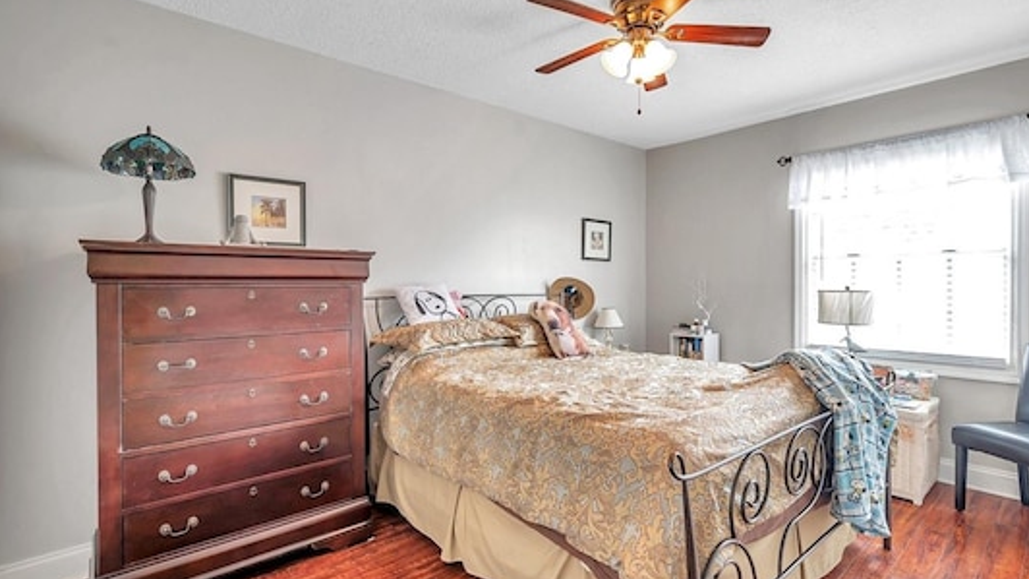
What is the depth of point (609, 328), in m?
4.621
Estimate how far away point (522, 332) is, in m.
3.350
